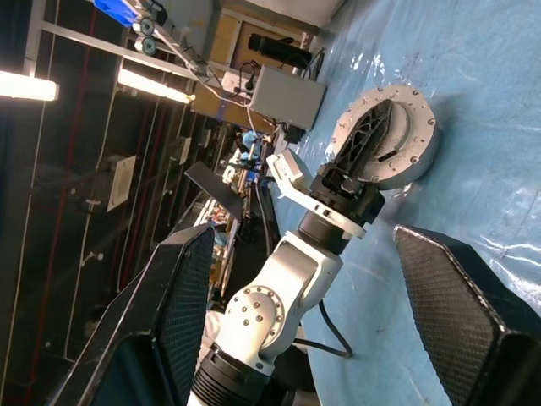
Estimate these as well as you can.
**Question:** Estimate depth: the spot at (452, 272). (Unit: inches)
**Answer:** Roughly 2.9 in.

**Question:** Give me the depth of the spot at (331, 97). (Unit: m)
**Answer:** The camera is 0.758 m from the spot at (331, 97).

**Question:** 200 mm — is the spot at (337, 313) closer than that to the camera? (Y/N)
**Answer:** N

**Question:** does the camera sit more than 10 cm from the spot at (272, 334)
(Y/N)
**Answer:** Y

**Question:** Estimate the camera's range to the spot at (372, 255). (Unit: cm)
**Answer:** I'd say 33.0 cm.

